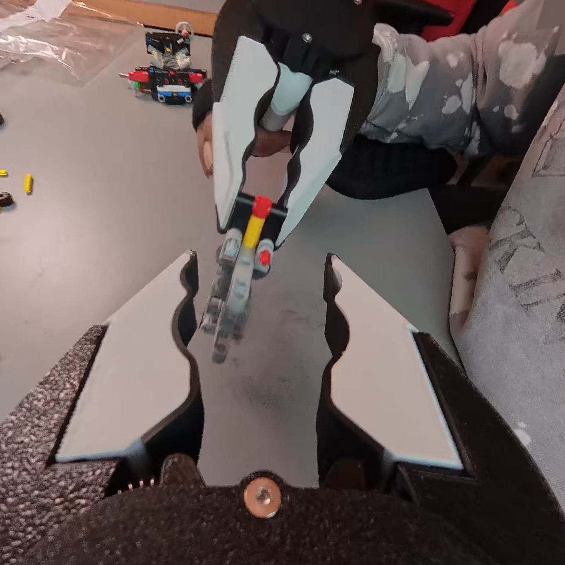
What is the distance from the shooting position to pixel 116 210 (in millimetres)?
277

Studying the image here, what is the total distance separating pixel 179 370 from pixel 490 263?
236 millimetres

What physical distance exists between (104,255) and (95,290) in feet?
0.109

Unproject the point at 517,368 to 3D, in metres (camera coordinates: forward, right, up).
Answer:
(0.204, 0.141, -0.053)

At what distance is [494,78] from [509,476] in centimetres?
35.6

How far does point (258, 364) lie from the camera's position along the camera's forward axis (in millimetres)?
214

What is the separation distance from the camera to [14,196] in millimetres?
268

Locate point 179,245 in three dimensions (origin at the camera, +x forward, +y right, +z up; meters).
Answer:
(0.266, -0.088, 0.030)

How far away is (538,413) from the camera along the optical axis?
0.192 metres

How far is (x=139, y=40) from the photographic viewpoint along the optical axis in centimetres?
50.2

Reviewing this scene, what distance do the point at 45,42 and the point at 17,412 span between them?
52.9cm

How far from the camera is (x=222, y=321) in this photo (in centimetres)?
14.4

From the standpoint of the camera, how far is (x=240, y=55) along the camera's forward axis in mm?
170

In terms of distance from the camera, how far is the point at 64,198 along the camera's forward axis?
27.6 cm

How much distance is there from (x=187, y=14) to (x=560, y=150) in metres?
0.574

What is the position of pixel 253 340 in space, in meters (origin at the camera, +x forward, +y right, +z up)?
(0.225, -0.022, -0.042)

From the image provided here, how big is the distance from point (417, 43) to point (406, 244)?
0.180 m

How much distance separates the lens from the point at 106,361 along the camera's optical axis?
0.255 feet
